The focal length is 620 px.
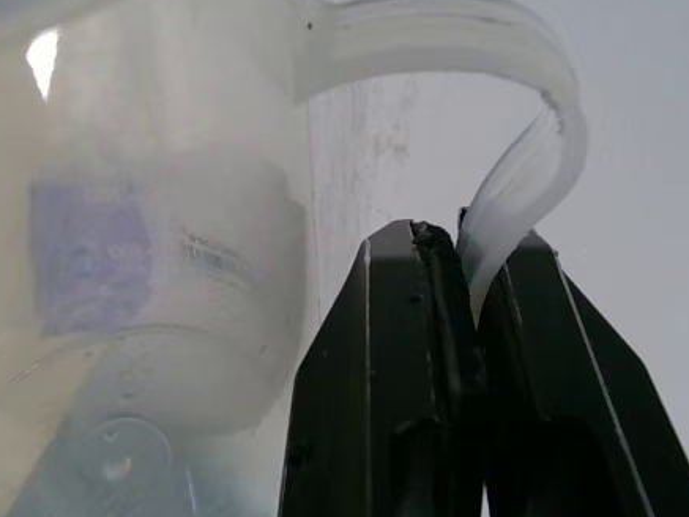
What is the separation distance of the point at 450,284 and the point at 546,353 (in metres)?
0.013

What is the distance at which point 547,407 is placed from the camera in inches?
2.22

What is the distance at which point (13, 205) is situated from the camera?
13.2cm

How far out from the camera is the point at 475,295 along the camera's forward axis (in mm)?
68

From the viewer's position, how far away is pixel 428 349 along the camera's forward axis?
6.2 centimetres

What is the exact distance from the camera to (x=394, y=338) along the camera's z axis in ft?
0.206

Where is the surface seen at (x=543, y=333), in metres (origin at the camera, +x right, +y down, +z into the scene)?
(0.020, 0.007, 0.061)

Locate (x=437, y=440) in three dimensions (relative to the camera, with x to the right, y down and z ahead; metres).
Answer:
(0.009, 0.017, 0.059)

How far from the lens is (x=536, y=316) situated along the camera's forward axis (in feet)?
0.206

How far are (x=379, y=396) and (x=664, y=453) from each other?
0.087 ft

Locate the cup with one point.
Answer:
(93, 262)

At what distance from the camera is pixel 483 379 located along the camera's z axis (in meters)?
0.061

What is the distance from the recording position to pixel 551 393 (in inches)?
2.25
